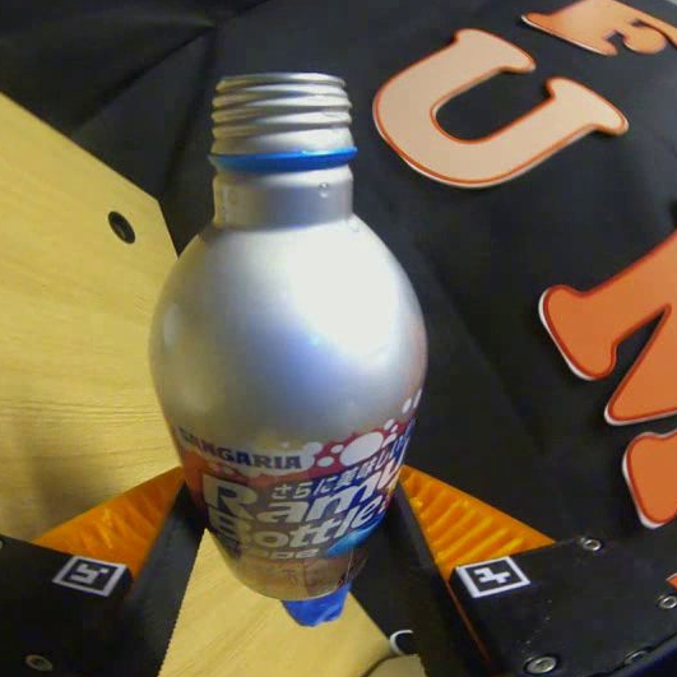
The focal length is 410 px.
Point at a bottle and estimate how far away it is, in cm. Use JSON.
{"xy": [287, 334], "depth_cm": 7.2}
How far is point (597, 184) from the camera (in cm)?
32.6
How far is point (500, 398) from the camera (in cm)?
33.5
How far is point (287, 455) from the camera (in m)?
0.076
